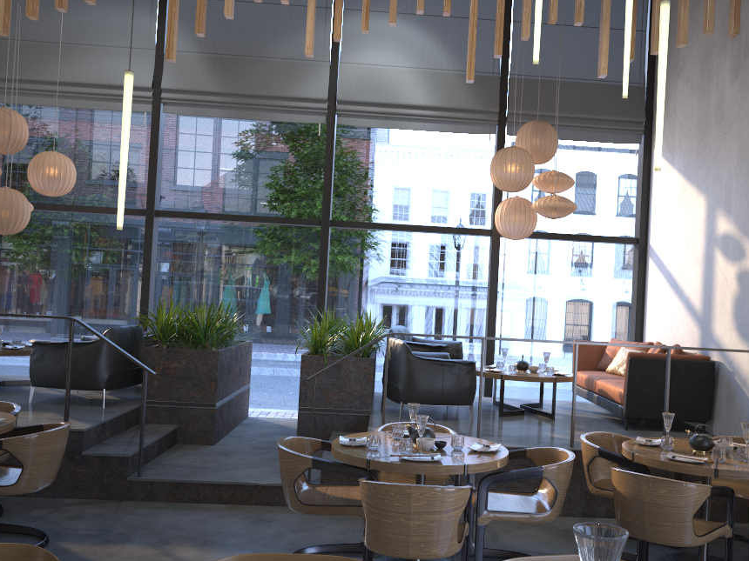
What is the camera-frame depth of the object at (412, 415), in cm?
504.2
